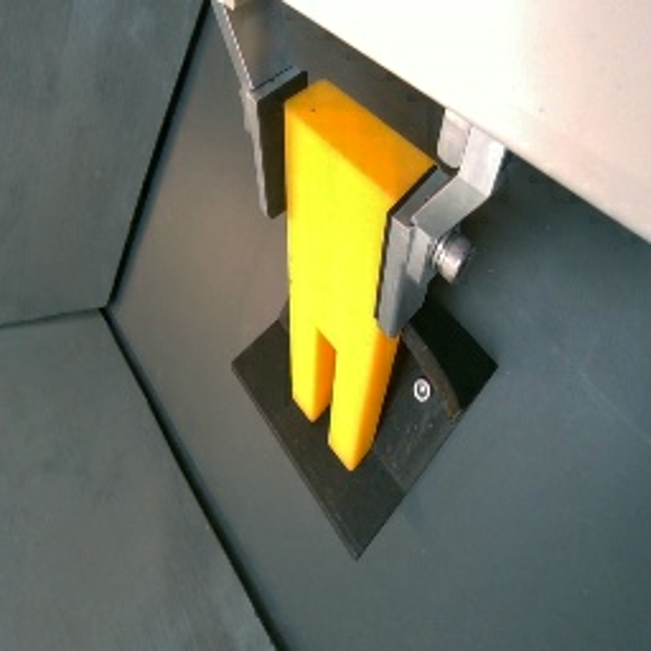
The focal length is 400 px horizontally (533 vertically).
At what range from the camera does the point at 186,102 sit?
320mm

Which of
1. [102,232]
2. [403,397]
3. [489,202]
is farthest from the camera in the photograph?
[102,232]

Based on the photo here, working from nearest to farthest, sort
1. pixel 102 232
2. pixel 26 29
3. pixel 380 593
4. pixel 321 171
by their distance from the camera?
1. pixel 321 171
2. pixel 380 593
3. pixel 26 29
4. pixel 102 232

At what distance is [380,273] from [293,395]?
134mm

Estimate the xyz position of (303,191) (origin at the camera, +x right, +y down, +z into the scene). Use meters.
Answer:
(-0.005, -0.037, 0.145)

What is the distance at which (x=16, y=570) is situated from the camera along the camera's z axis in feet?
1.041

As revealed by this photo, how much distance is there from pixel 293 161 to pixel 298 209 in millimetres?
16

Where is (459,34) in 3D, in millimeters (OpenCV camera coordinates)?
(26, -40, 71)

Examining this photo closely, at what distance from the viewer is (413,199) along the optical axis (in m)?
0.108

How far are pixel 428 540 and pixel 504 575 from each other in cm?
4.2

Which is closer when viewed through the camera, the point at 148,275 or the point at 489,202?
the point at 489,202

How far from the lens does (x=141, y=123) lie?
1.066 feet

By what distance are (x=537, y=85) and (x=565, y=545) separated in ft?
0.628

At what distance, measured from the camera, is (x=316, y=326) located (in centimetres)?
18.6

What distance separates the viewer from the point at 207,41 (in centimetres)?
30.3

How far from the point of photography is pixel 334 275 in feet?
0.504

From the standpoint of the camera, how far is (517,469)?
0.205m

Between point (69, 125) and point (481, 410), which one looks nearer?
point (481, 410)

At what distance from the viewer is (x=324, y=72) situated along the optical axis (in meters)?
0.250

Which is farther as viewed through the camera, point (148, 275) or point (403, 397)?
point (148, 275)

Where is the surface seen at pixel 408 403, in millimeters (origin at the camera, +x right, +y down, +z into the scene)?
(51, 33, 227)

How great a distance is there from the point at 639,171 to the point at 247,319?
261 millimetres
